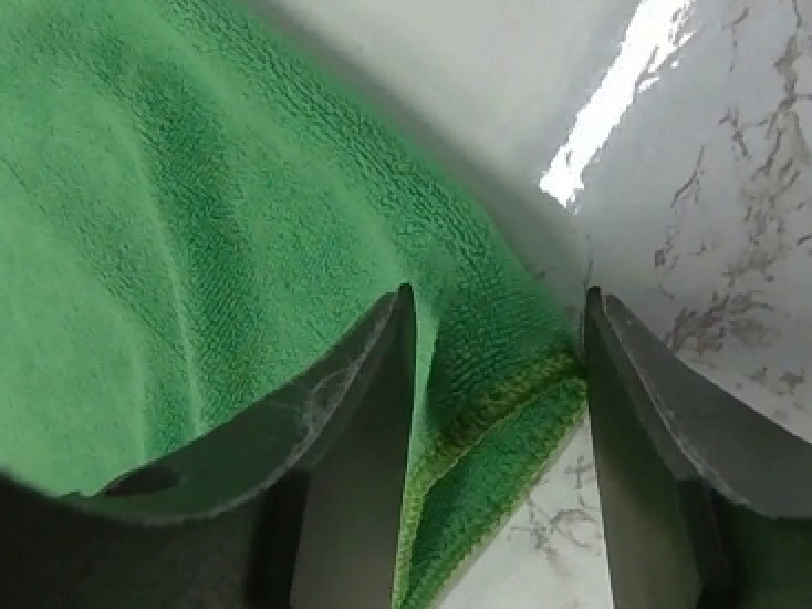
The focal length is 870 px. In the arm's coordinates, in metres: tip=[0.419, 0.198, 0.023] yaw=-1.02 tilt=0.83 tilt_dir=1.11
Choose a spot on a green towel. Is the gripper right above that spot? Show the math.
Green towel: at (98, 209)
Spot straight below the gripper: (514, 311)
Gap right in the image ≈ -0.118 m
Gap up in the image ≈ 0.008 m
Image right, in the arm's axes = (cos(yaw), sin(yaw)) = (cos(-1.02), sin(-1.02)) = (0.523, -0.852)
Image up, in the arm's axes = (-sin(yaw), cos(yaw)) = (0.852, 0.523)
Move = gap right · image right + gap up · image up = -0.118 · (0.523, -0.852) + 0.008 · (0.852, 0.523) = (-0.055, 0.105) m
New position = tip + move = (0.419, 0.198) + (-0.055, 0.105) = (0.364, 0.303) m
Length of the move = √((-0.055)² + 0.105²) = 0.119 m
Lined up (within 0.02 m)? 0.119 ≥ 0.02, so no
